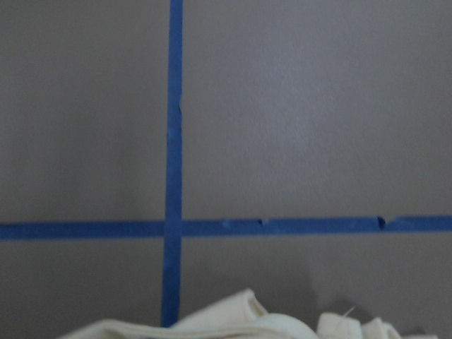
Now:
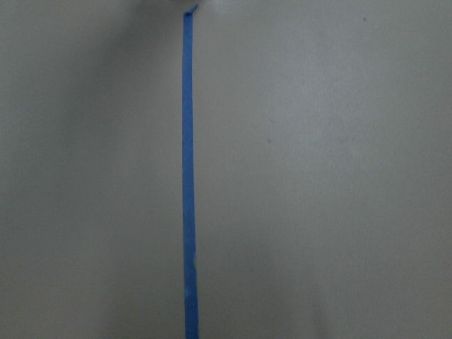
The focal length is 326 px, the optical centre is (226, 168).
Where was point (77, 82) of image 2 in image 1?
out of view
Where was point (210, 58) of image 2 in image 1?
out of view
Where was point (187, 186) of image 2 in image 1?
[173, 72]
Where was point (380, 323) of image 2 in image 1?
[388, 216]
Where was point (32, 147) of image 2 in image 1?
out of view
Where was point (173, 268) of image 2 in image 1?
[152, 152]
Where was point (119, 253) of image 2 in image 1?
[88, 134]
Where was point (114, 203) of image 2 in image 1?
[86, 83]
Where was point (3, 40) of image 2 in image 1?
out of view
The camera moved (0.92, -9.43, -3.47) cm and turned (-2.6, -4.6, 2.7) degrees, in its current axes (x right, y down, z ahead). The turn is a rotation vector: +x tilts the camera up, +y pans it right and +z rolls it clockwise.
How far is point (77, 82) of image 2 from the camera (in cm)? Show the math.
Same point in image 1: out of view, so can't triangulate
Estimated depth ≈ 31.0 cm
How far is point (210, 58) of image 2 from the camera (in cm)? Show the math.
Same point in image 1: out of view, so can't triangulate
Estimated depth ≈ 31.3 cm
